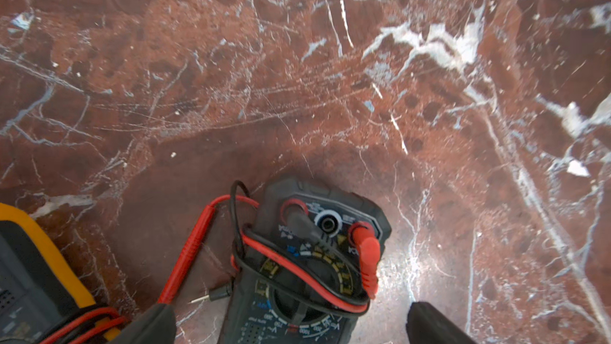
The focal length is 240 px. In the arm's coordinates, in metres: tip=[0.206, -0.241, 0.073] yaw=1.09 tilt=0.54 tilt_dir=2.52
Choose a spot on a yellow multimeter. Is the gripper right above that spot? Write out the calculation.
Yellow multimeter: at (1, 281)
Spot straight below the gripper: (287, 296)
Offset right in the image: about -0.139 m
Offset up in the image: about 0.004 m
Image right, in the arm's axes = (cos(yaw), sin(yaw)) = (cos(1.09), sin(1.09)) = (0.462, 0.887)
Image up, in the arm's axes = (-sin(yaw), cos(yaw)) = (-0.887, 0.462)
Move = offset right * image right + offset up * image up = -0.139 * (0.462, 0.887) + 0.004 * (-0.887, 0.462) = (-0.068, -0.121) m
Target = tip + move = (0.206, -0.241) + (-0.068, -0.121) = (0.138, -0.362) m
Length of the move = sqrt((-0.068)^2 + (-0.121)^2) = 0.139 m
Lined up (within 0.02 m)? 0.139 >= 0.02, so no
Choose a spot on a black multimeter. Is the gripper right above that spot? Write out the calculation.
Black multimeter: at (275, 338)
Spot straight below the gripper: (287, 296)
Offset right in the image: about -0.005 m
Offset up in the image: about -0.024 m
Image right, in the arm's axes = (cos(yaw), sin(yaw)) = (cos(1.09), sin(1.09)) = (0.462, 0.887)
Image up, in the arm's axes = (-sin(yaw), cos(yaw)) = (-0.887, 0.462)
Move = offset right * image right + offset up * image up = -0.005 * (0.462, 0.887) + (-0.024) * (-0.887, 0.462) = (0.019, -0.016) m
Target = tip + move = (0.206, -0.241) + (0.019, -0.016) = (0.225, -0.257) m
Length of the move = sqrt(0.019^2 + (-0.016)^2) = 0.025 m
Lined up (within 0.02 m)? 0.025 >= 0.02, so no
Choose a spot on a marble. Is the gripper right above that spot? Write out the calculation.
Marble: at (320, 74)
Spot straight below the gripper: (287, 296)
Offset right in the image: about 0.026 m
Offset up in the image: about 0.119 m
Image right, in the arm's axes = (cos(yaw), sin(yaw)) = (cos(1.09), sin(1.09)) = (0.462, 0.887)
Image up, in the arm's axes = (-sin(yaw), cos(yaw)) = (-0.887, 0.462)
Move = offset right * image right + offset up * image up = 0.026 * (0.462, 0.887) + 0.119 * (-0.887, 0.462) = (-0.094, 0.078) m
Target = tip + move = (0.206, -0.241) + (-0.094, 0.078) = (0.112, -0.163) m
Length of the move = sqrt((-0.094)^2 + 0.078^2) = 0.122 m
Lined up (within 0.02 m)? 0.122 >= 0.02, so no
